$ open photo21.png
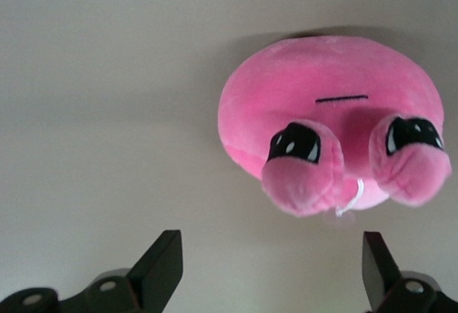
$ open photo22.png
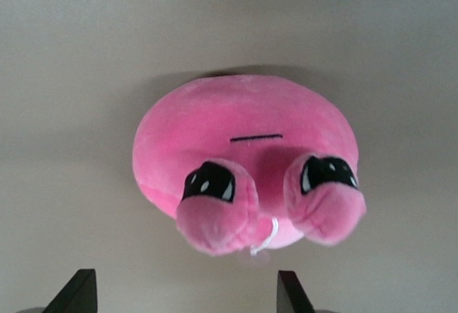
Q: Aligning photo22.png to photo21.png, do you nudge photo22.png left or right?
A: Right
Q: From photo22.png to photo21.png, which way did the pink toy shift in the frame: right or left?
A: Right
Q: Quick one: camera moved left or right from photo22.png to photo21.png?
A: Left
